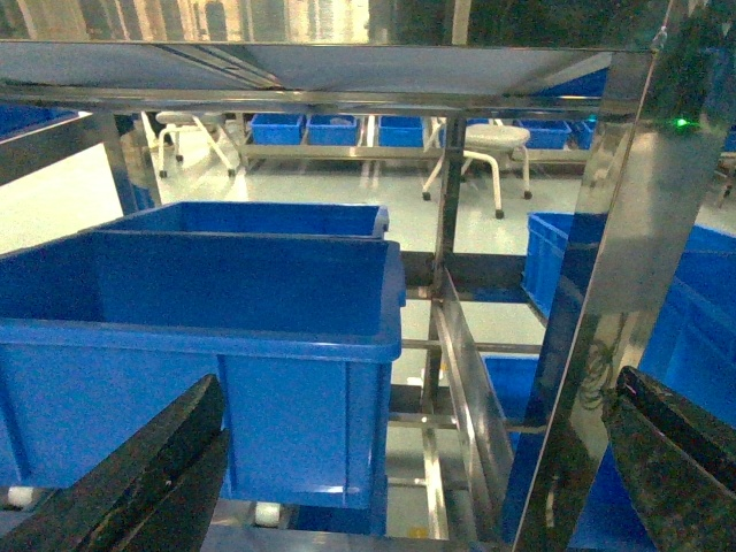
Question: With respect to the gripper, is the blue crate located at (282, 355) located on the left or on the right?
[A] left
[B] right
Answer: A

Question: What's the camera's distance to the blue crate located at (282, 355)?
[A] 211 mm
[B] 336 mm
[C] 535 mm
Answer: B

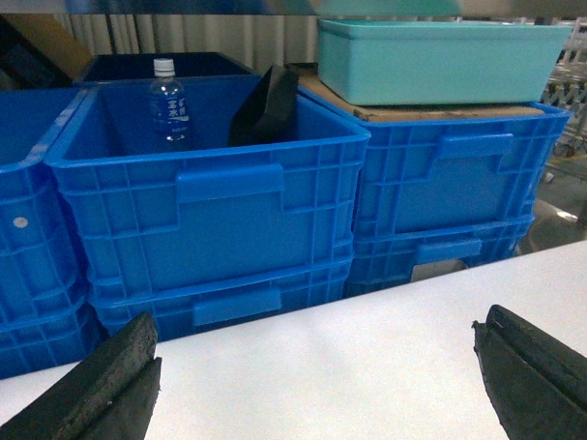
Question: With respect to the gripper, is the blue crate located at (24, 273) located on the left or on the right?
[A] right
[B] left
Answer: B

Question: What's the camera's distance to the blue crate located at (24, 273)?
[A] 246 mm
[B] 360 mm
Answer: B

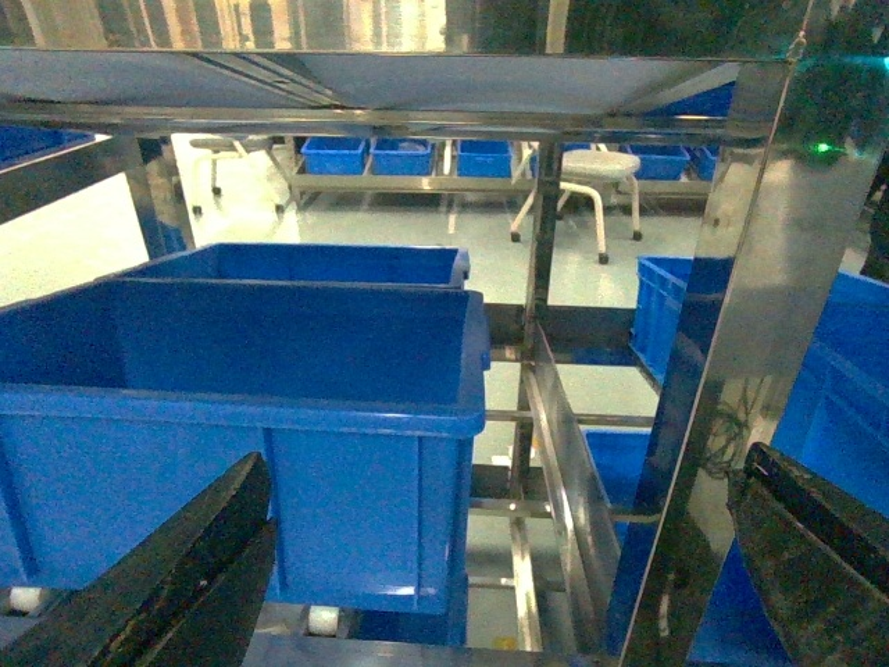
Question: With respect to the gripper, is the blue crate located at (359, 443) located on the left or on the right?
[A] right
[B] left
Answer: B

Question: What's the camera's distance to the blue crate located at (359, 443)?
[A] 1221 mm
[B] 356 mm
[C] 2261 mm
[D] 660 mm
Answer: B

